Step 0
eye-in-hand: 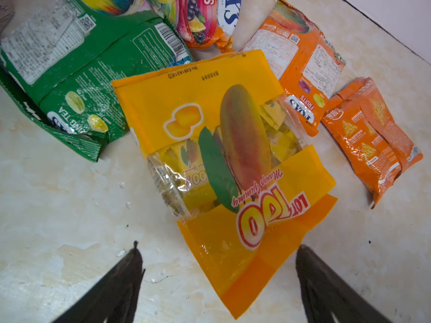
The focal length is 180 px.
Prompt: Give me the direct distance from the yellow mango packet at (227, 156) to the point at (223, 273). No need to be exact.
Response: 3 in

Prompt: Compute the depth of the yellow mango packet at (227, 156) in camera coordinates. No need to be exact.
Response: 5 in

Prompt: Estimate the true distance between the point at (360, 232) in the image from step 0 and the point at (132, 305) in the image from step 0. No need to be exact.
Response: 11 in

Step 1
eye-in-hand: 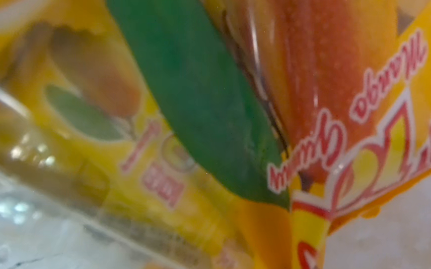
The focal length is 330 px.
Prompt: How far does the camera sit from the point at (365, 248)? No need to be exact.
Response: 6 in

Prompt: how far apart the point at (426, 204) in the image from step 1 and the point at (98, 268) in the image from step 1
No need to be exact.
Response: 5 in

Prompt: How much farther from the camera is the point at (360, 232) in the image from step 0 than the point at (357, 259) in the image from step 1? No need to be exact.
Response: 4 in

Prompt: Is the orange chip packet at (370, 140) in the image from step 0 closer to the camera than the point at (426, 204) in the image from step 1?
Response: No

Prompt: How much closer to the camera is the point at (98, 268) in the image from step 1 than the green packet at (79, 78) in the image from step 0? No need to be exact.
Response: 1 in

